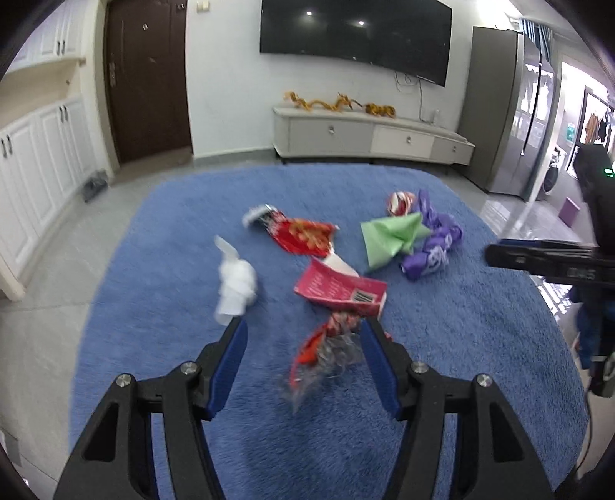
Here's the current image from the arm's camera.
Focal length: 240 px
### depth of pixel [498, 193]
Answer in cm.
174.2 centimetres.

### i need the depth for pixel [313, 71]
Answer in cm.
123.9 centimetres.

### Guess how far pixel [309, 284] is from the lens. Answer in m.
0.188 metres.

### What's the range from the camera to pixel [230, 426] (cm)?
12.5 centimetres.

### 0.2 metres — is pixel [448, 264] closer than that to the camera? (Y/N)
N.

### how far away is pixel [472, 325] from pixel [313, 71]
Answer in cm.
171.5 centimetres.

